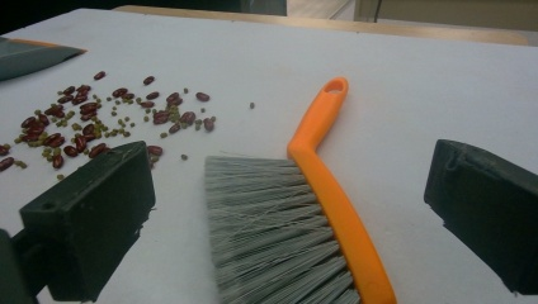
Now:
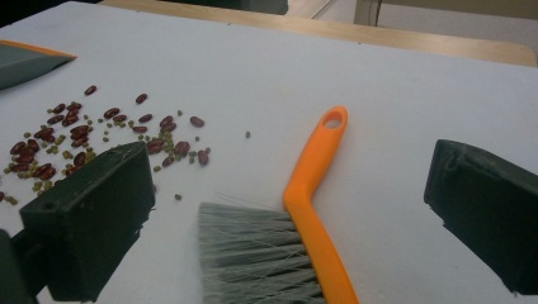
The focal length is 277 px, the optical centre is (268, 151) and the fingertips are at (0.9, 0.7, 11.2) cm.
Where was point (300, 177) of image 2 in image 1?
[304, 132]
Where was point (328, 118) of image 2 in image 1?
[329, 86]
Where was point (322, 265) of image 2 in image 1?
[330, 200]
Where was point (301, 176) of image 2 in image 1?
[305, 131]
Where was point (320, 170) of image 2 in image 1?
[324, 126]
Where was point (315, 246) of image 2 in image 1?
[322, 186]
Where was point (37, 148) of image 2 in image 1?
[47, 123]
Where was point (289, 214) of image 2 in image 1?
[295, 161]
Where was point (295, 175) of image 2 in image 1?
[299, 131]
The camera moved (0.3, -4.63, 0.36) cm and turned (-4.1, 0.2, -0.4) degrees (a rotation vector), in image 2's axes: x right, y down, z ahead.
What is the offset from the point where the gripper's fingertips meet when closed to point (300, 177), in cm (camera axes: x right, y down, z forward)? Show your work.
Match in image 1: (304, 132)
Lens distortion: small
With the camera's turn undone = (304, 132) rotated by (4.1, -0.2, 0.4) degrees = (303, 112)
Shift in y = 112 − 177 = -65 px
Pixels from centre = 112 − 151 = -39 px
Depth = (focal length × move down − pixels from centre × move ahead) / shift = (277 × (-4.63) − (-39) × 0.36) / (-65) = (-1282.51 − (-14.04)) / (-65) = -1268.47 / (-65) = 19.5 cm
Right of the camera = (x − centre x) × depth / focal length = (300 − 268) × 19.5 / 277 = 2.3 cm
Down from the camera = (y − centre y) × depth / focal length = (177 − 151) × 19.5 / 277 = 1.8 cm
From the fingertips = (right, down, depth) − fingertips = (2.3, 1.8, 19.5) − (0.9, 0.7, 11.2) = (1.4, 1.1, 8.3) cm
Between the fingers? no
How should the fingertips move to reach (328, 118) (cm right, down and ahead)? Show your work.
Match in image 1: (329, 86)
Lens distortion: small
With the camera's turn undone = (329, 86) rotated by (4.1, -0.2, 0.4) degrees = (330, 65)
Shift in y = 65 − 118 = -53 px
Pixels from centre = 65 − 151 = -86 px
Depth = (focal length × move down − pixels from centre × move ahead) / shift = (277 × (-4.63) − (-86) × 0.36) / (-53) = (-1282.51 − (-30.96)) / (-53) = -1251.55 / (-53) = 23.6 cm
Right of the camera = (x − centre x) × depth / focal length = (328 − 268) × 23.6 / 277 = 5.1 cm
Down from the camera = (y − centre y) × depth / focal length = (118 − 151) × 23.6 / 277 = -2.8 cm
From the fingertips = (right, down, depth) − fingertips = (5.1, -2.8, 23.6) − (0.9, 0.7, 11.2) = (4.2, -3.5, 12.4) cm
Between the fingers? no
